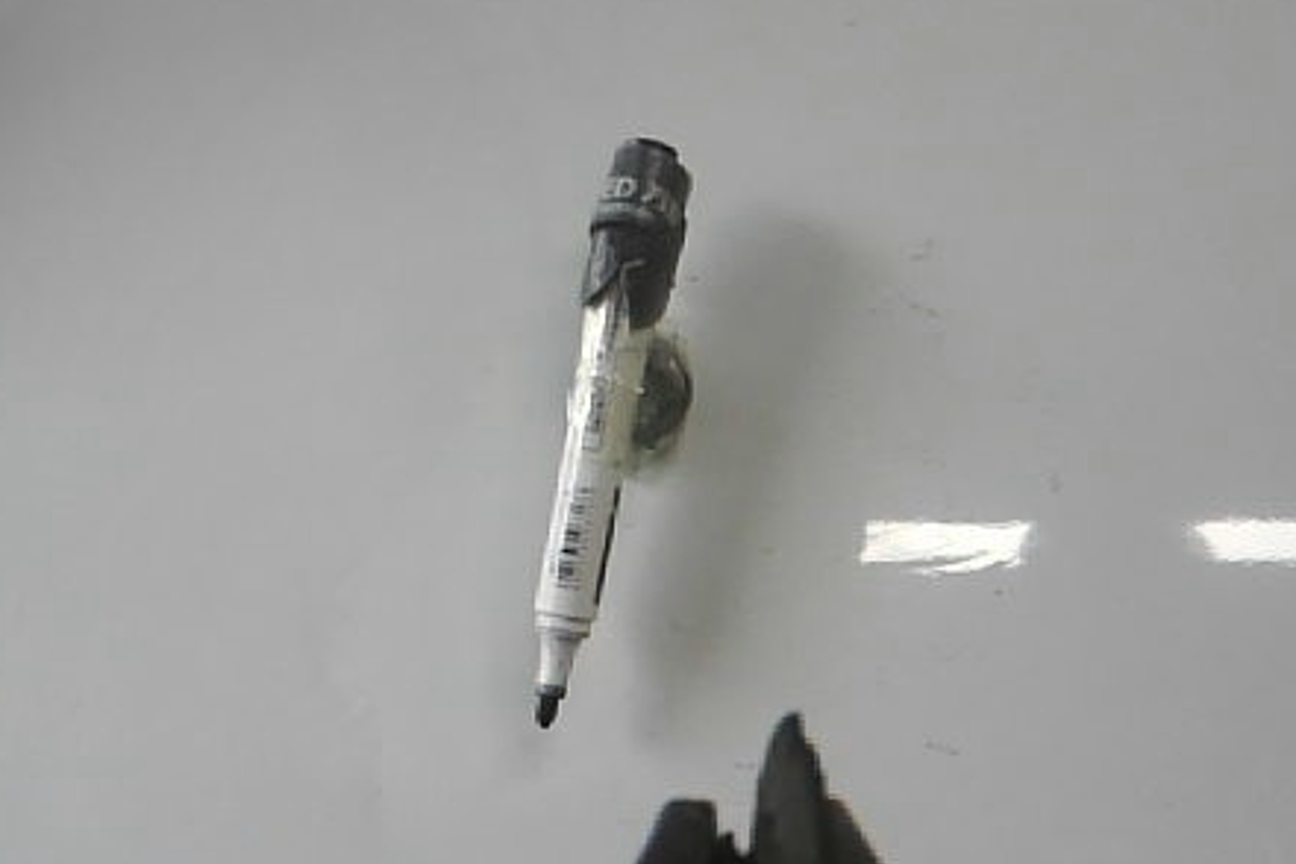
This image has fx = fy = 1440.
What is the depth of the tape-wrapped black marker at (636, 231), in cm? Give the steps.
Real size ≈ 3.3 cm
Endpoints: (623, 285), (659, 143)
Apparent size = sqrt((659 - 623)^2 + (285 - 143)^2) = 146 px
Distance from the camera = focal length * real size / apparent size = 1440 * 3.3 / 146 = 32.5 cm
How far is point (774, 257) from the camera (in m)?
0.357
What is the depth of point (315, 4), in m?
0.362
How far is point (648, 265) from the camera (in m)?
0.326
